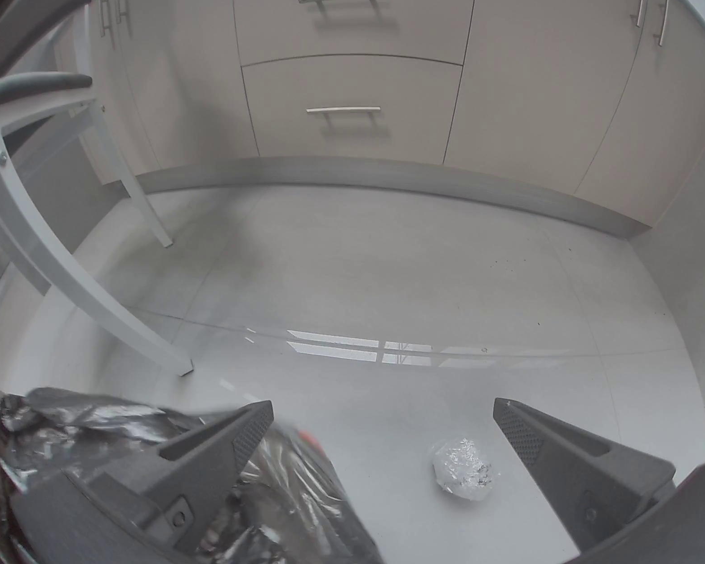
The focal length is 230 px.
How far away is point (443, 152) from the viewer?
1.515 ft

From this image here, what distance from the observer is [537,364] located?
30.0 centimetres

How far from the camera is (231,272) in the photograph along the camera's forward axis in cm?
45.3

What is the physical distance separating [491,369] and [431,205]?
0.432 meters

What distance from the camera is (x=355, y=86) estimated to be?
0.387 m

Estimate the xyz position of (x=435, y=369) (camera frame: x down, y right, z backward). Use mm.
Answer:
(129, 120, -315)

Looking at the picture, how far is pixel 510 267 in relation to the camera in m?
0.431

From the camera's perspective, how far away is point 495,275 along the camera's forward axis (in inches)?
16.57

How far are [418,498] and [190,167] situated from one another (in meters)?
0.982

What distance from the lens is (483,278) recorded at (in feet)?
1.371

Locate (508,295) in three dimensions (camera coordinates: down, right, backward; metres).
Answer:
(0.025, 0.299, -0.388)

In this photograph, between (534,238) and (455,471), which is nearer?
(455,471)

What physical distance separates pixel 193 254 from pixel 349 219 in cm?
37.8

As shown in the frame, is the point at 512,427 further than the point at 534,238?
No

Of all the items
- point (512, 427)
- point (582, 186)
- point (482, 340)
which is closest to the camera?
point (512, 427)

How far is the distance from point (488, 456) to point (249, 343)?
390 millimetres

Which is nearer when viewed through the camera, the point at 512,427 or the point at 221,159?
the point at 512,427

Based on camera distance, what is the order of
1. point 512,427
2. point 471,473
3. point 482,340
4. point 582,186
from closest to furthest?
point 512,427, point 471,473, point 482,340, point 582,186

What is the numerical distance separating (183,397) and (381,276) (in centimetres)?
39.2

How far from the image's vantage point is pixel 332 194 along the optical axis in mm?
616

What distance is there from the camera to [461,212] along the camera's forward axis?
0.557 meters

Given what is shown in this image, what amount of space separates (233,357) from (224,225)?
0.366 metres

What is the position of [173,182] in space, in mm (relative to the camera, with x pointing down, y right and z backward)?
(-355, -652, -696)
